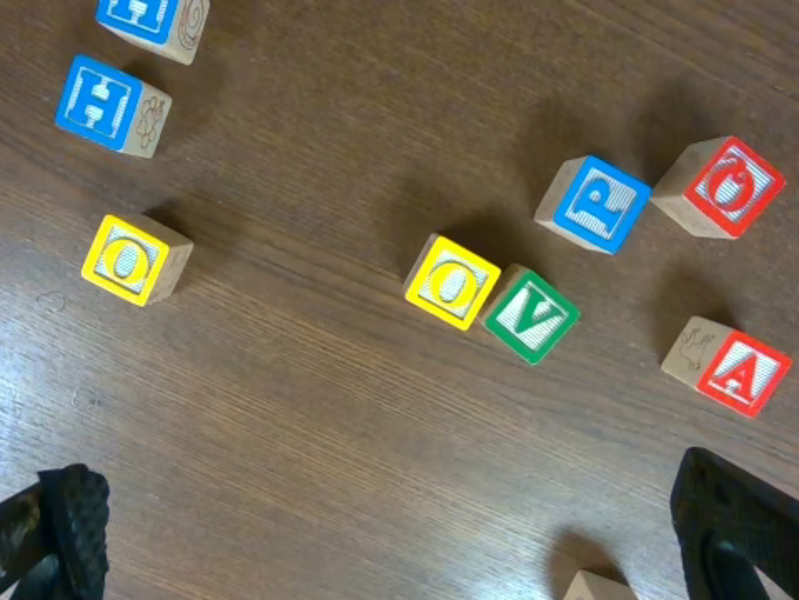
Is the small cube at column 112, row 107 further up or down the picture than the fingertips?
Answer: up
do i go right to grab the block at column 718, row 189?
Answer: yes
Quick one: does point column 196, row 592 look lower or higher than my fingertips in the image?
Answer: lower
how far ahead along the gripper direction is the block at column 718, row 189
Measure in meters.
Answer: roughly 0.141 m
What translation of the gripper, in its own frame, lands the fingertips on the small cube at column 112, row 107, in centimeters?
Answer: left: 10.5 cm, up: 4.7 cm and forward: 15.7 cm
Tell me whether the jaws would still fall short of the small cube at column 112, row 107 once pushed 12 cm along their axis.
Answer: yes
